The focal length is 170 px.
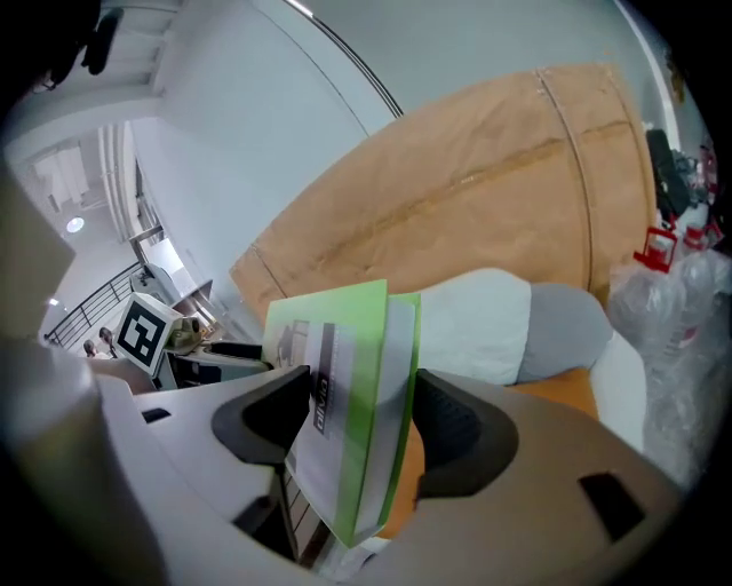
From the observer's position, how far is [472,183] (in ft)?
1.19

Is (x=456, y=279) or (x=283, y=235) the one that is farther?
(x=283, y=235)

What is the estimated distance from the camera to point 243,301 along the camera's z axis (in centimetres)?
104.4

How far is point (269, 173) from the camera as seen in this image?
0.60m

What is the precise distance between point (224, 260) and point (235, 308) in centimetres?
37.2

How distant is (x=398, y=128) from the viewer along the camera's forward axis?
350 millimetres

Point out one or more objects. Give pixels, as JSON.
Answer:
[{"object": "book", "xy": [355, 389]}]

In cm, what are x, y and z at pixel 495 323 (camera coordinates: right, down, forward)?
(35.0, 9.5, 38.2)

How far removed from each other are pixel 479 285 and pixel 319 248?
54.6 cm

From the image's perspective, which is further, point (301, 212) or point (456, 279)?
point (301, 212)

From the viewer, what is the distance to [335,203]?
0.52 m

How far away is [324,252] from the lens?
2.081ft

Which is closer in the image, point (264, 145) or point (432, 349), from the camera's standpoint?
point (432, 349)

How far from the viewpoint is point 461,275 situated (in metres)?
0.46

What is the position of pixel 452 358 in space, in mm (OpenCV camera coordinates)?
(252, 201, 432)

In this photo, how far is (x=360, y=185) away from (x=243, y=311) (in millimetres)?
1097

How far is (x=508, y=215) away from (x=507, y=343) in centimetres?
34.5

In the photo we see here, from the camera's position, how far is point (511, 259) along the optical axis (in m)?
0.41
